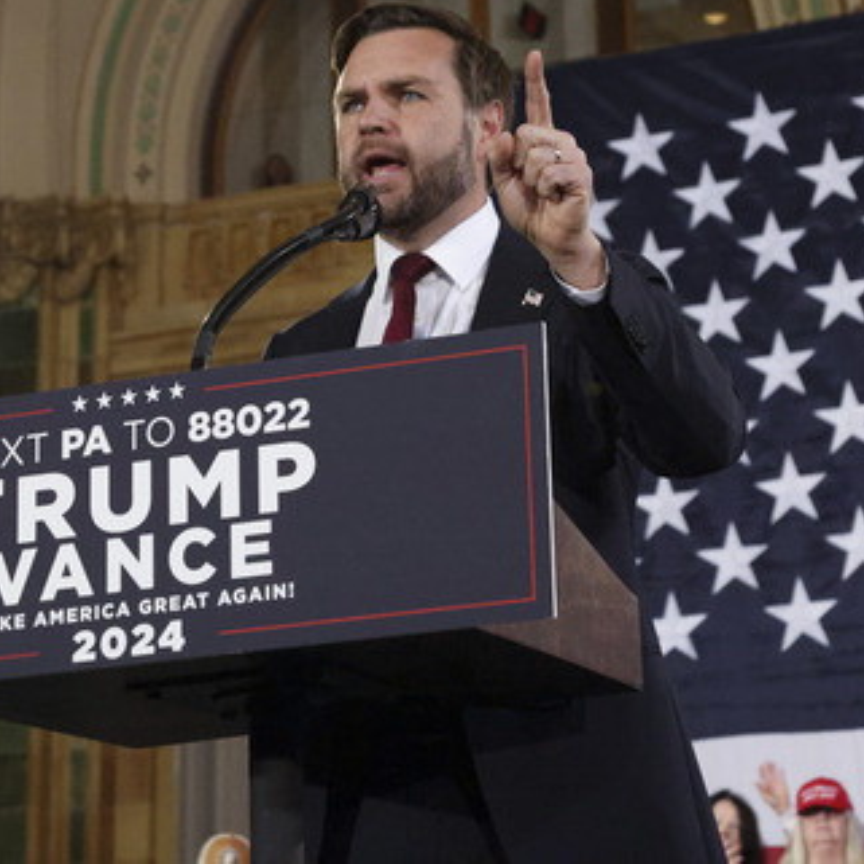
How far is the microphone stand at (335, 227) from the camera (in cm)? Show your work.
Edge pixels: (192, 350), (379, 203)
Physical size across the view ≈ 20.8 cm
Size in pixels = √((379 - 192)² + (350 - 203)²) = 238 px
Focal length ≈ 4800 px
Depth = focal length × physical size / size in pixels = 4800 × 20.8 / 238 = 419.5 cm
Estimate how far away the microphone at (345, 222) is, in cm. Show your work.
Edge pixels: (371, 189), (318, 245)
Physical size across the view ≈ 6.7 cm
Size in pixels = √((371 - 318)² + (245 - 189)²) = 77 px
Depth = focal length × physical size / size in pixels = 4800 × 6.7 / 77 = 417.7 cm
